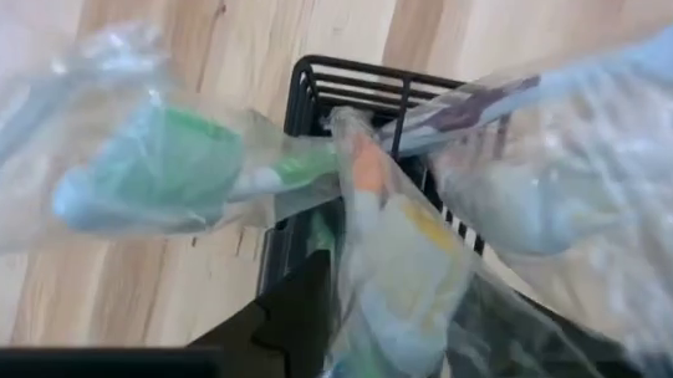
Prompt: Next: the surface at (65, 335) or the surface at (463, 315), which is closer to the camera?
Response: surface at (463, 315)

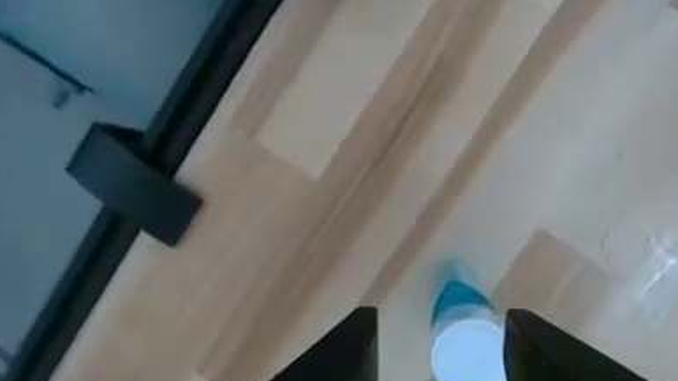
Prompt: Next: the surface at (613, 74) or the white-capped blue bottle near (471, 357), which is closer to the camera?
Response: white-capped blue bottle near (471, 357)

